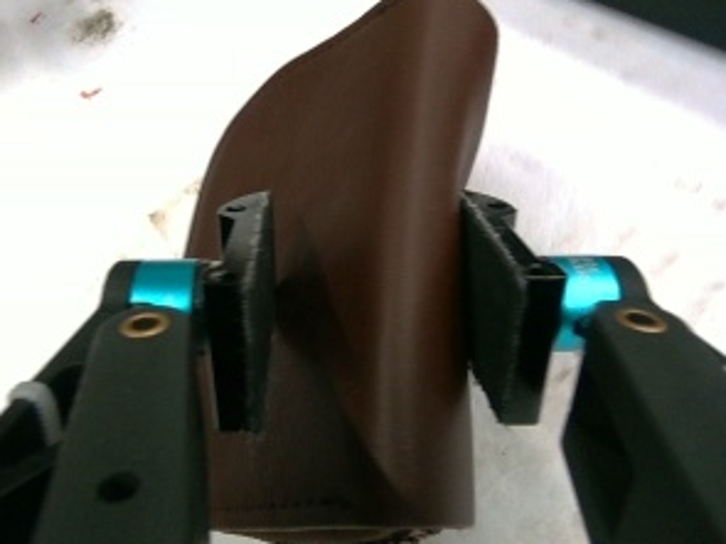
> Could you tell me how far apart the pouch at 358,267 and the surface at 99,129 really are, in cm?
17.2 centimetres
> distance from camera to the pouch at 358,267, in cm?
9.9 centimetres
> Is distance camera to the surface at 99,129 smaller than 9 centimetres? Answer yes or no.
no
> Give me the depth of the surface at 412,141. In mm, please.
103 millimetres
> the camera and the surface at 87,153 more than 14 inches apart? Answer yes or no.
no
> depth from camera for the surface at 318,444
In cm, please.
9.0 centimetres
